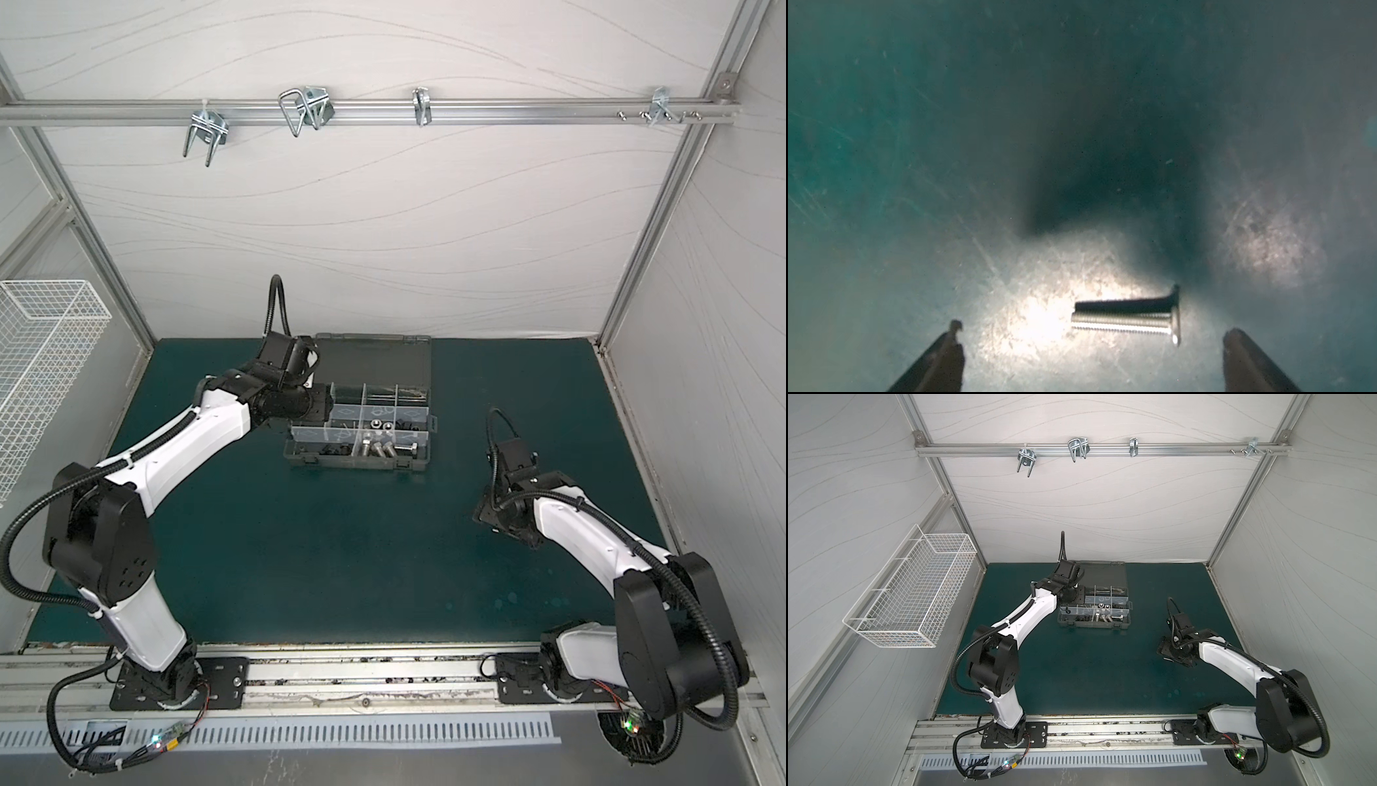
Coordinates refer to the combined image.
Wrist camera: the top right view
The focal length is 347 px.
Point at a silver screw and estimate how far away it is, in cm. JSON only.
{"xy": [1124, 321], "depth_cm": 12.4}
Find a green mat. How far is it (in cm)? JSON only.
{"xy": [795, 176], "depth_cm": 13.2}
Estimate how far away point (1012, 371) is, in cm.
13.5
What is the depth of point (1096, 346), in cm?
12.8
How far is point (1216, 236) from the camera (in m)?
0.116
